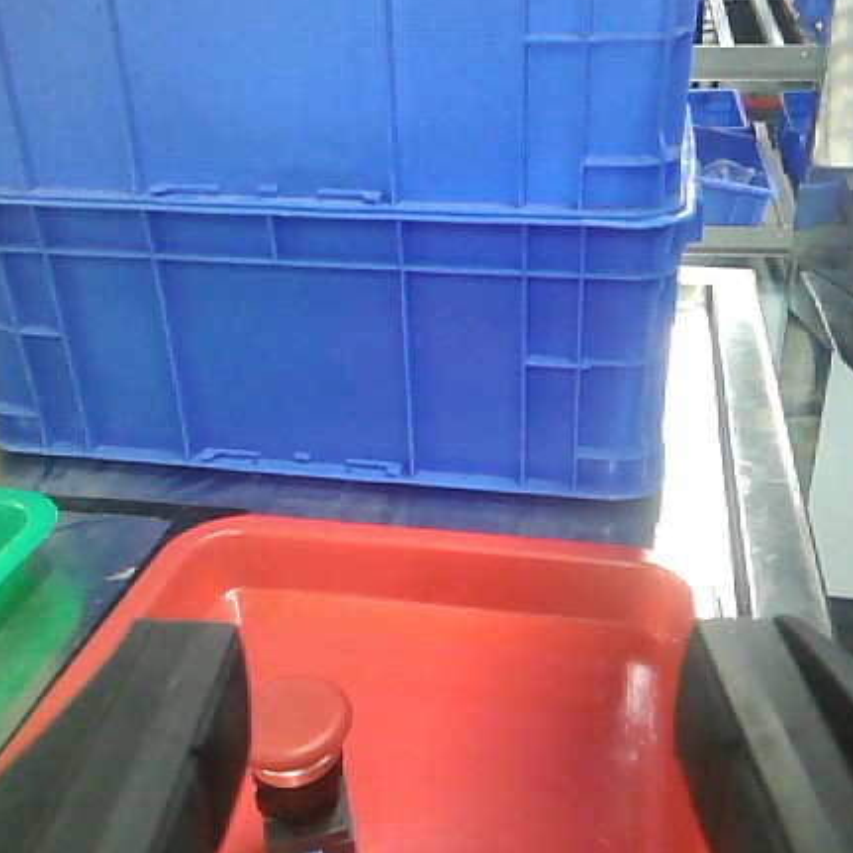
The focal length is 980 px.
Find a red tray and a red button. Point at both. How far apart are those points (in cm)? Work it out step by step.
Red tray: pixel (503, 665), depth ≈ 43.7 cm
Red button: pixel (301, 715), depth ≈ 31.0 cm
Gap in the image plane ≈ 7.0 cm
Depth gap = 43.7 − 31.0 = 12.7 cm
Straight-line distance = √(gap in the image plane² + depth gap²) = √(7.0² + 12.7²) = 14.5 cm
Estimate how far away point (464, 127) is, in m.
0.472
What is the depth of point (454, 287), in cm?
50.8
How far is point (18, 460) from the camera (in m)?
0.611
